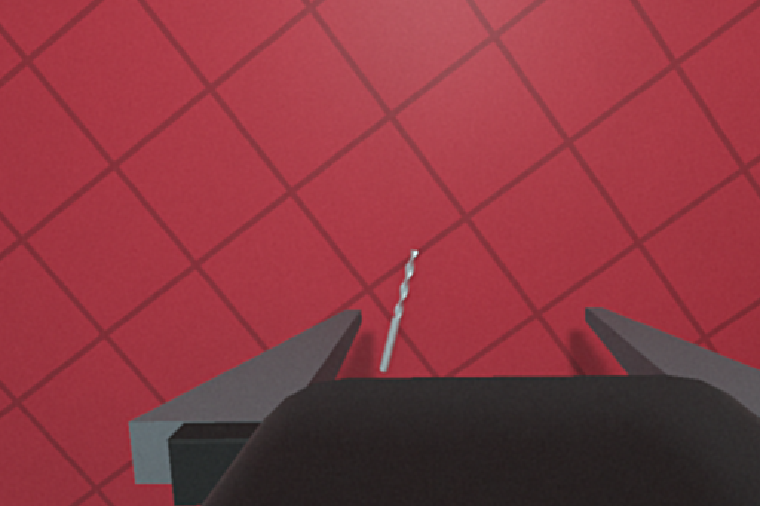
the drill bit distance along gripper axis	1.0 inches
pixel x=499, y=34 distance along gripper axis	1.2 inches
pixel x=256, y=80 distance along gripper axis	1.2 inches
